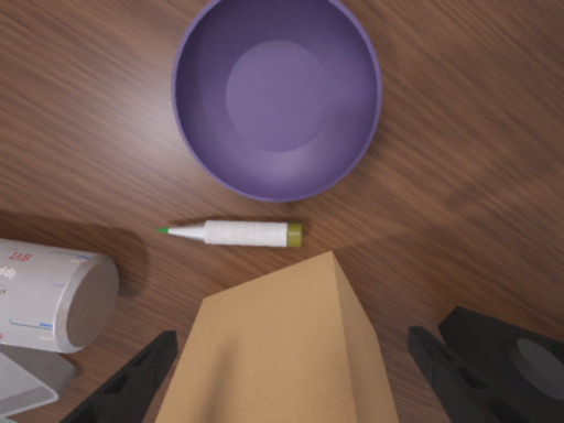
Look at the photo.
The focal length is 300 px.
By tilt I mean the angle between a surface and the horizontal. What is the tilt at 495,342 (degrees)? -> 90
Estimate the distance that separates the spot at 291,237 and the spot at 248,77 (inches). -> 3.9
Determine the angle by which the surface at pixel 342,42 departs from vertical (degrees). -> 45
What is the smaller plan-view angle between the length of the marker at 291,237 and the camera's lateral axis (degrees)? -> 0
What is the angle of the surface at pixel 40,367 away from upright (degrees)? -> 0
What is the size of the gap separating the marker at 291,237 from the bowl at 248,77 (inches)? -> 1.2
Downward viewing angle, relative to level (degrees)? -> 61
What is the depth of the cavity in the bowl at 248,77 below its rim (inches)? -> 1.0
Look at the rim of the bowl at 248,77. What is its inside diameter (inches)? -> 3.8
